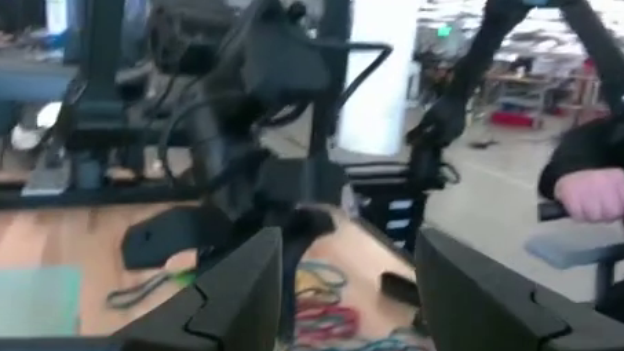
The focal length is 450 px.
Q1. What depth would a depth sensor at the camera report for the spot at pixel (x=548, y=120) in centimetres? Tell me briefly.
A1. 436.5 cm, roughly.

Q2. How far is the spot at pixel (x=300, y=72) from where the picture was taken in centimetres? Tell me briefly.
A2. About 29.6 cm from the camera.

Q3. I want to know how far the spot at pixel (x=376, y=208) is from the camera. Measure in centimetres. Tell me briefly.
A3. Around 83.0 cm.

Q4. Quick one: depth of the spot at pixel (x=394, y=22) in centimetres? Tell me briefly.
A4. Somewhere near 300.4 cm.

